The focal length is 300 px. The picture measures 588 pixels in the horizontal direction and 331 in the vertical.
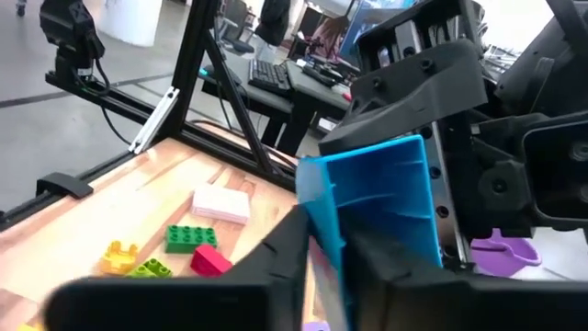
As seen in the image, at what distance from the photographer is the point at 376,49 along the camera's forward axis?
0.567 ft

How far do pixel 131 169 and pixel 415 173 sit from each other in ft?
1.658

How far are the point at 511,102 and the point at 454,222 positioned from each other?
0.312 ft

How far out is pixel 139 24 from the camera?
12.594 feet

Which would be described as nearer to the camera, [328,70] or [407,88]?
[407,88]

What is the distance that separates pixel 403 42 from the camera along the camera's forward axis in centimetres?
15.5

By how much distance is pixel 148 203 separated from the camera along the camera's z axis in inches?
17.54

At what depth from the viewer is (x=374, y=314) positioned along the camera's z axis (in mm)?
67

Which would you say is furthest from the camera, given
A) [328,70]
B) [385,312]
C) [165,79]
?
[165,79]

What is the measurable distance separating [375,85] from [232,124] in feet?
2.173

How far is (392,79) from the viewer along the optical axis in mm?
147

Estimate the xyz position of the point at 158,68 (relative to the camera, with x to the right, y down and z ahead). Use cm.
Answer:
(-166.9, -119.6, 366.2)

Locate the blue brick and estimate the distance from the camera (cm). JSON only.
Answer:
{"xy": [377, 202], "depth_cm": 11.0}

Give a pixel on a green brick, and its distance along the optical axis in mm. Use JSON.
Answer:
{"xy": [191, 238], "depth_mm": 395}

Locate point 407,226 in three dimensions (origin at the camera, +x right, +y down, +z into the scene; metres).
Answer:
(0.039, 0.021, 0.104)

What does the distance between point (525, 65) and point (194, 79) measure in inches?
21.46

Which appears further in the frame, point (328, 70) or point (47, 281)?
point (328, 70)

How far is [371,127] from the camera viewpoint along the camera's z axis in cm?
10.5

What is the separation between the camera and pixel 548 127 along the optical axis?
0.445 ft
